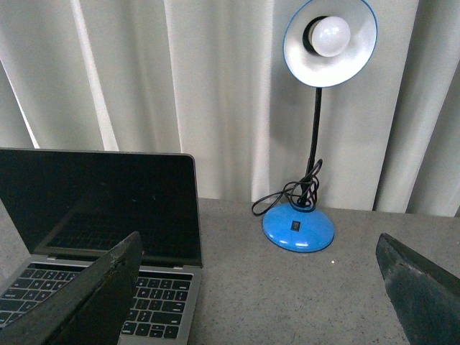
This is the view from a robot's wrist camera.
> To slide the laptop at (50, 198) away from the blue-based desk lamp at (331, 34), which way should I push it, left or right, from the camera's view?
Left
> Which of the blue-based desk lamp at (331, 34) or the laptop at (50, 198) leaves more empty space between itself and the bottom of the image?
The blue-based desk lamp
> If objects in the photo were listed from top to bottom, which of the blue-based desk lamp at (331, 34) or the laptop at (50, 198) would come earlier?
The blue-based desk lamp
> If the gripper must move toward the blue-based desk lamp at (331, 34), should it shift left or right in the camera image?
Right
